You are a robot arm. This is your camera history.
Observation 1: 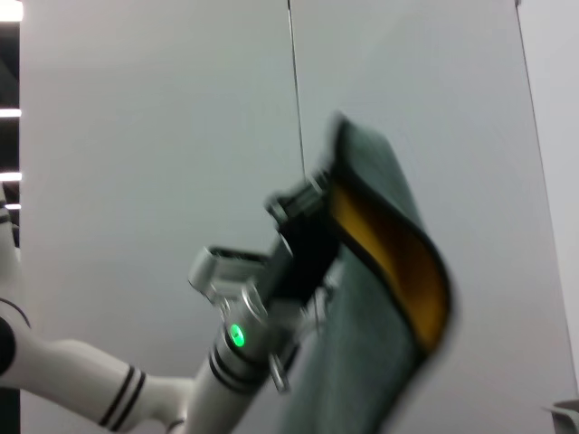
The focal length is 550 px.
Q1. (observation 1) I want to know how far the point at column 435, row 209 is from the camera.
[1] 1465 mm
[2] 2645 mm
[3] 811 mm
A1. 3

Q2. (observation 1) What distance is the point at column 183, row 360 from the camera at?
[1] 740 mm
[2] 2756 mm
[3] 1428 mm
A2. 1

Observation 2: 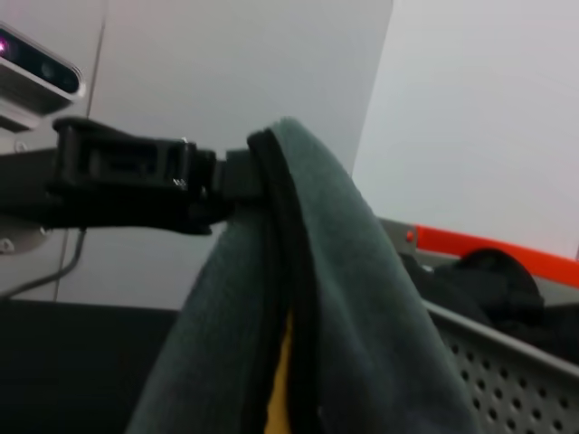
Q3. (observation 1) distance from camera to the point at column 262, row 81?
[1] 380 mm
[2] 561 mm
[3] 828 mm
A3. 3

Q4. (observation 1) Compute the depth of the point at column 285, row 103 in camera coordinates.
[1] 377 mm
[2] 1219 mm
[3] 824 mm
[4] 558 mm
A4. 3

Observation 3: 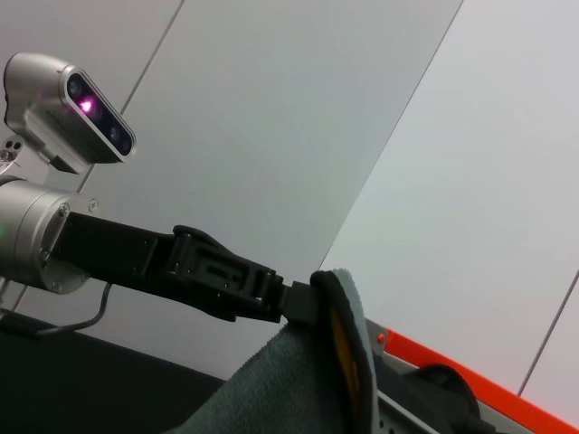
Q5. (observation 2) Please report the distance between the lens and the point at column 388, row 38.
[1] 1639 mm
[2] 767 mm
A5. 2

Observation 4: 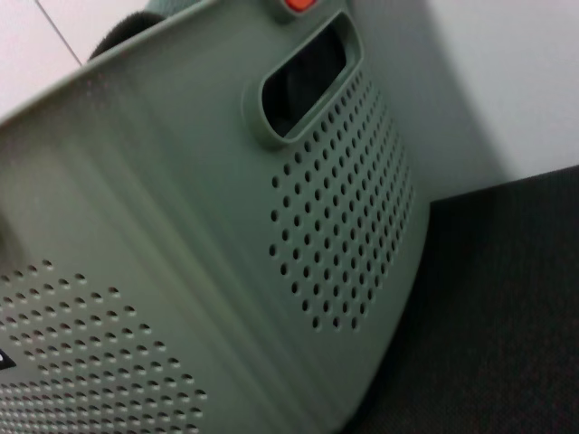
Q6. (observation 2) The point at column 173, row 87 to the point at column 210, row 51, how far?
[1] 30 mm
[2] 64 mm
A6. 2

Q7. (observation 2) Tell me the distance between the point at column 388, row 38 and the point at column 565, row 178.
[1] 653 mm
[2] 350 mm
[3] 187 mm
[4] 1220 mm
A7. 2

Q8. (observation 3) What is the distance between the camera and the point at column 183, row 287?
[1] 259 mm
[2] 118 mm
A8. 1

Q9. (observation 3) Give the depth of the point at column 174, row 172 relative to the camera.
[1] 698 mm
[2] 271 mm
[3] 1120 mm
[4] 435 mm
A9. 1

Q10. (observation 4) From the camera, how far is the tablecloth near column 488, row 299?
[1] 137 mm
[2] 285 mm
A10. 2

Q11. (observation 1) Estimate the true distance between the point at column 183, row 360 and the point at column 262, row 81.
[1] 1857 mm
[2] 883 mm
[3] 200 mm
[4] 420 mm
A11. 4

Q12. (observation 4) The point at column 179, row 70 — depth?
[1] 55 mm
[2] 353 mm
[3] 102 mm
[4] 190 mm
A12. 4

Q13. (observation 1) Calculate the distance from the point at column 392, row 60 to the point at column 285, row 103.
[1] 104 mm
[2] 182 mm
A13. 2

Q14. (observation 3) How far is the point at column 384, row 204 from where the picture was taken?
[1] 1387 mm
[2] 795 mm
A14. 2

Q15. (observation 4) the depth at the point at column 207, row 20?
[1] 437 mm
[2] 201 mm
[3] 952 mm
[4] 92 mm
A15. 2

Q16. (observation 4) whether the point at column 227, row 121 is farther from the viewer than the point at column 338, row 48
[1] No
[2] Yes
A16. 1

